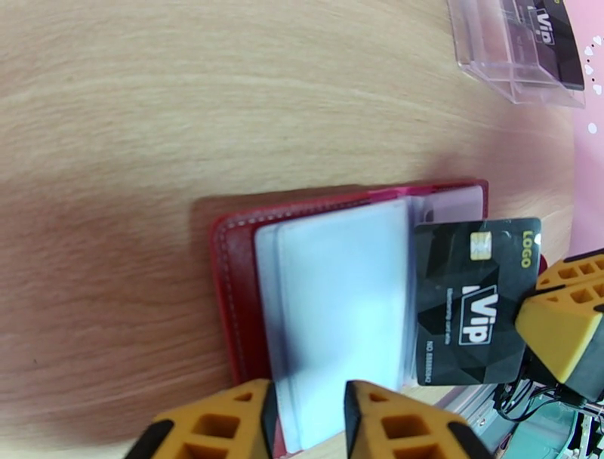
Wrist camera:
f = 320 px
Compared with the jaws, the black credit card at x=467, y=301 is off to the right.
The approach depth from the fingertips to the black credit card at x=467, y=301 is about 0.034 m.
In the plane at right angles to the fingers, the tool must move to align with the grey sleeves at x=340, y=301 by 0.010 m right and 0.016 m up.
